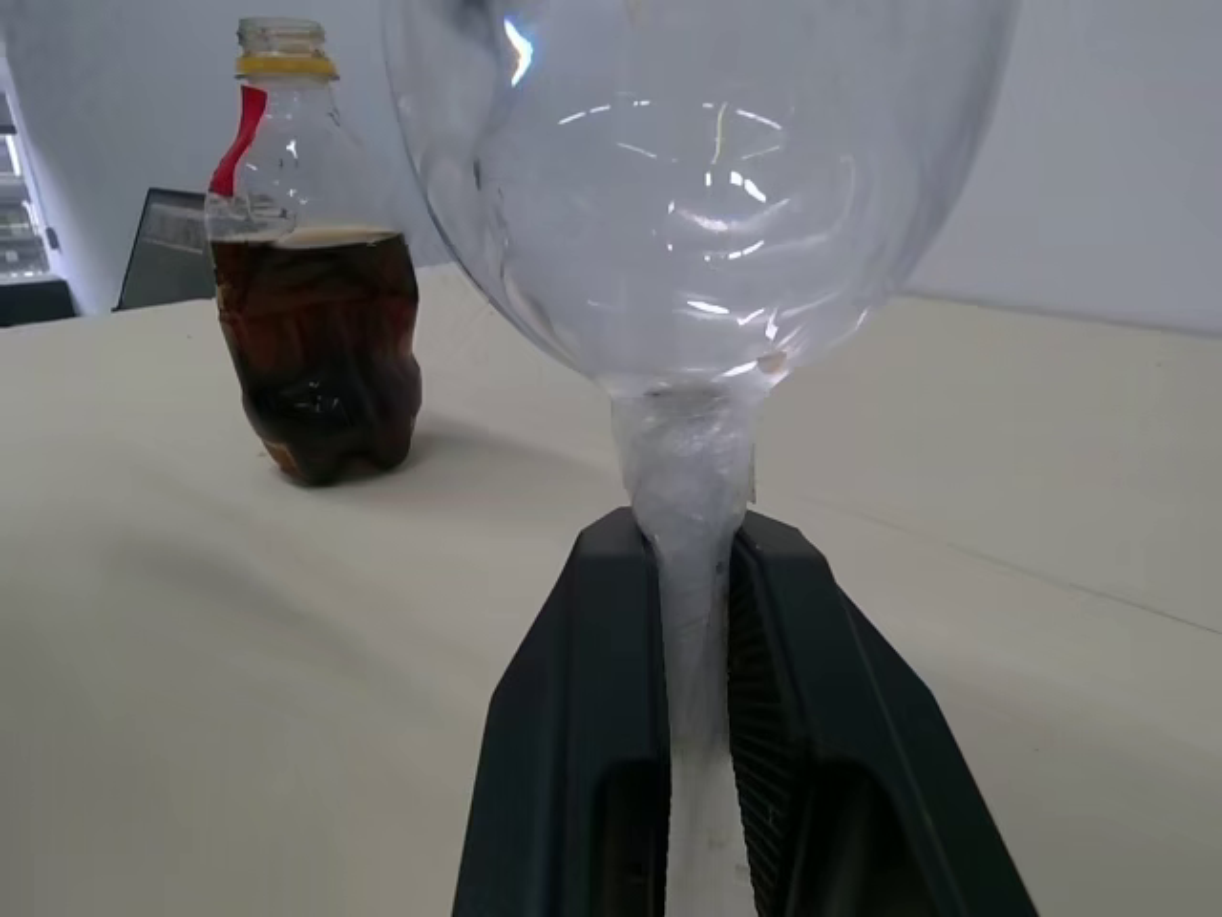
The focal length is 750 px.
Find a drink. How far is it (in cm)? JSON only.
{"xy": [316, 300], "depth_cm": 26.1}
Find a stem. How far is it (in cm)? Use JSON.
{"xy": [684, 440], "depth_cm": 8.5}
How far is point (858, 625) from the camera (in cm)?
7.0
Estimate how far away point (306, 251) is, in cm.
25.3
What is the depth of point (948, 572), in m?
0.231
